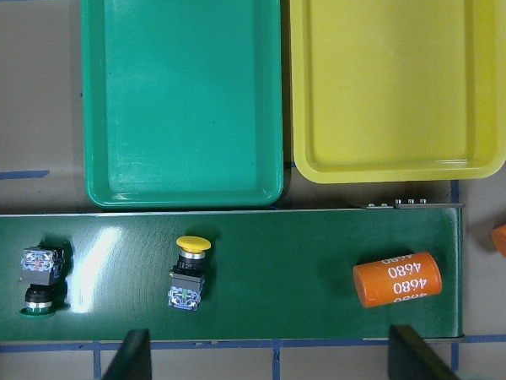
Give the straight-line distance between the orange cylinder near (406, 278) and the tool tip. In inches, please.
12.8 in
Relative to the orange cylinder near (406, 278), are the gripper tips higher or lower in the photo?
lower
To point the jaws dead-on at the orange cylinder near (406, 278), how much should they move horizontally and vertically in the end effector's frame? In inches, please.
6.8 in to the right, then 2.5 in down
